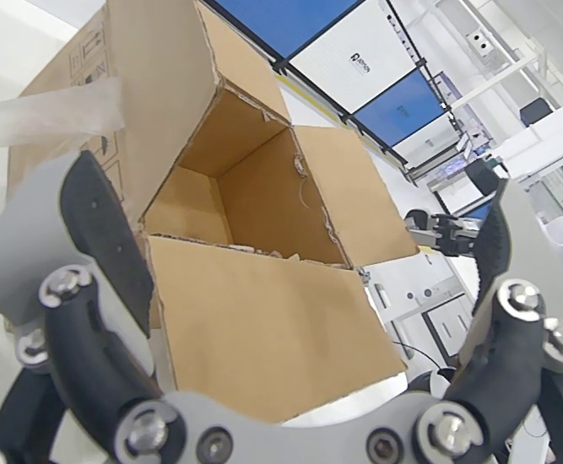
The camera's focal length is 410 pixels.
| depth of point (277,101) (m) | 0.58 |
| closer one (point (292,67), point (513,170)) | point (292,67) |
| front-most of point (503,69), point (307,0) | point (307,0) |
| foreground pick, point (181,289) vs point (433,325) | point (181,289) |
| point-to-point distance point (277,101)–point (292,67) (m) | 3.12 |
